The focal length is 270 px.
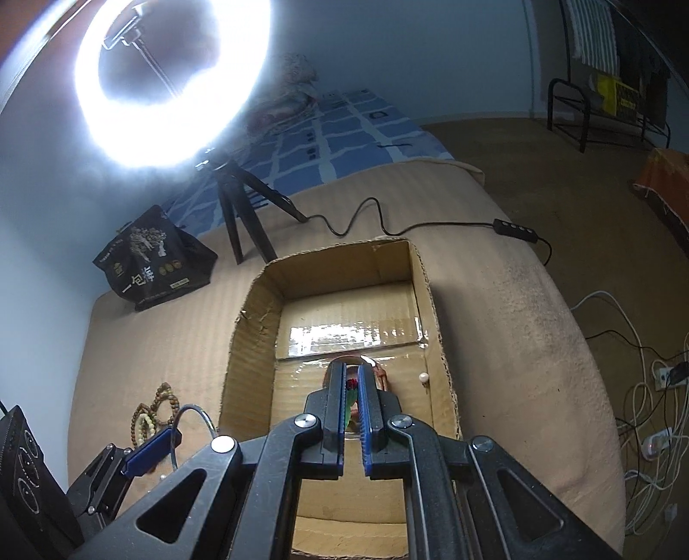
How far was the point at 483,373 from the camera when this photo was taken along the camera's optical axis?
21.3 cm

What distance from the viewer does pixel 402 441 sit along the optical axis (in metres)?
0.073

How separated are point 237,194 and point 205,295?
7.39 inches

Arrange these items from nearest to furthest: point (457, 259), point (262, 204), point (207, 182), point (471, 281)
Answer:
point (471, 281), point (457, 259), point (262, 204), point (207, 182)

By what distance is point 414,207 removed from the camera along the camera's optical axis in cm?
36.8

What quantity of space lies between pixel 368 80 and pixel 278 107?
690mm

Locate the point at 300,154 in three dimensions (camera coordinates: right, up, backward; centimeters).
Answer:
(-13.1, 40.9, -65.7)

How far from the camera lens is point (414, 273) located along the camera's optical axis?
25.7 centimetres

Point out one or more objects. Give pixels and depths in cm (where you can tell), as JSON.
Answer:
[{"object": "pendant", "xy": [352, 387]}, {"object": "box", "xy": [254, 344], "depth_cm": 25.4}]

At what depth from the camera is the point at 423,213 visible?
357 mm

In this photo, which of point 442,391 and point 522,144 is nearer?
point 442,391

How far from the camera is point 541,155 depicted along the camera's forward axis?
906mm

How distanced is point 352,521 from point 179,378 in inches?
11.37

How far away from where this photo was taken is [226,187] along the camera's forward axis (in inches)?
11.04

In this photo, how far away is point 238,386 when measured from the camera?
219mm

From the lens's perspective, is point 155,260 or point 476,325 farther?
point 155,260

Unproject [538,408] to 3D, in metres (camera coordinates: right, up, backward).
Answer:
(0.171, -0.097, -0.177)

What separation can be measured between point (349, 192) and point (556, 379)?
408 millimetres
